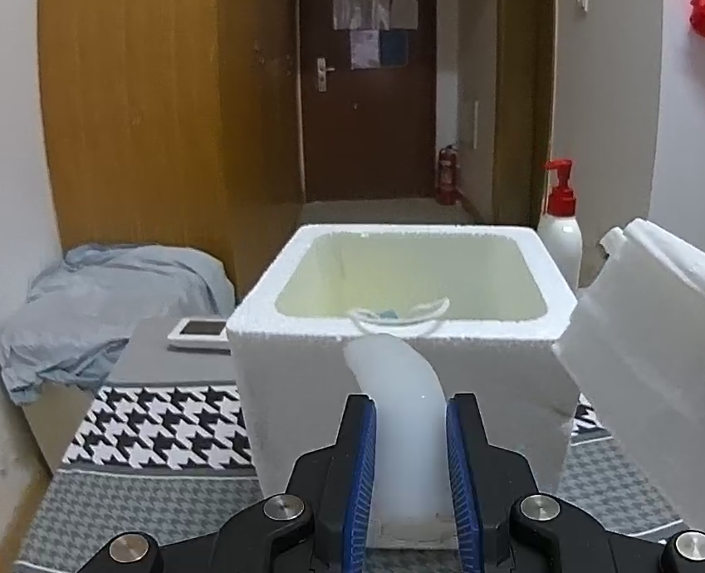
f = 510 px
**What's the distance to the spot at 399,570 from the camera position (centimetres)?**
28

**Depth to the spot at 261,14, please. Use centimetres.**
194

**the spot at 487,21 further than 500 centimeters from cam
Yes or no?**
no

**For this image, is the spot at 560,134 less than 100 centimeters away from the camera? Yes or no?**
no

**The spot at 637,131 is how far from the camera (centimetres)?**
138

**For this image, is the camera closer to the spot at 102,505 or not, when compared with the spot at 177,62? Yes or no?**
yes

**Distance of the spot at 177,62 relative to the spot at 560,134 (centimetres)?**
154

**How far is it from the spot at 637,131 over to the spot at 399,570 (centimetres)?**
155

